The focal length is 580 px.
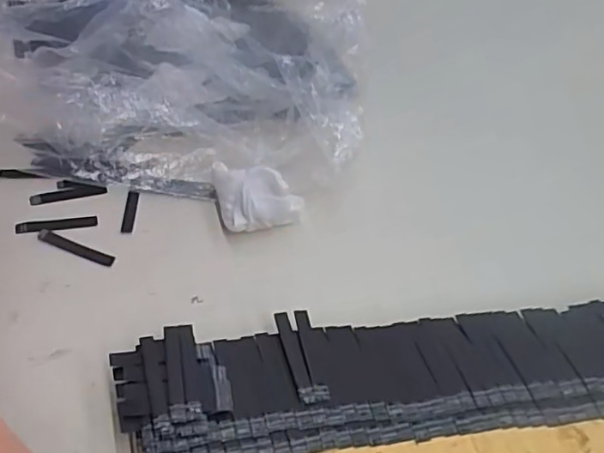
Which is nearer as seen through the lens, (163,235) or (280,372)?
(280,372)

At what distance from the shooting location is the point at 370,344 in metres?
0.39

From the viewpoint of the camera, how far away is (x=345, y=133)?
0.49 m

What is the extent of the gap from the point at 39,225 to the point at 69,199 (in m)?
0.04

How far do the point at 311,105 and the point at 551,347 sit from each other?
243 mm

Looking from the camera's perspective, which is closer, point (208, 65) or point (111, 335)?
point (111, 335)

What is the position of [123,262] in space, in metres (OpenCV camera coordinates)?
(-0.129, 0.027, 0.407)

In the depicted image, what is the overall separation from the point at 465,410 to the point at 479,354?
1.64 inches

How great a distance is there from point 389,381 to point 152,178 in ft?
0.76

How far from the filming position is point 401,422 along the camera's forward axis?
0.36 m

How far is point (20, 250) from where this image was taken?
0.39 m

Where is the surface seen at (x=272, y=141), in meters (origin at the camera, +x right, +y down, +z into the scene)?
(-0.027, -0.073, 0.494)

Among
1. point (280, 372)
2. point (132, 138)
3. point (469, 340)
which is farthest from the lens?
point (132, 138)

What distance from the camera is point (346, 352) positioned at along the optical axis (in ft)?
1.24

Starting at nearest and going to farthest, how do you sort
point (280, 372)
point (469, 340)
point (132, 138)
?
point (280, 372), point (469, 340), point (132, 138)

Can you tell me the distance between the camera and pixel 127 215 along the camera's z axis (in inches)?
17.04

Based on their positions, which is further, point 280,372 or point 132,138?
point 132,138

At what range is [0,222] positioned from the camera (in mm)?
405

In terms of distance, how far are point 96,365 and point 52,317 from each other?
0.155 ft

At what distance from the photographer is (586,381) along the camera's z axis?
1.339 ft

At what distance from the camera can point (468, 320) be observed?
16.48 inches

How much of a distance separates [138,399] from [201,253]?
134mm

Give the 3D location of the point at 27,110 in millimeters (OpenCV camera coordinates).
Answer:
(-221, -94, 433)
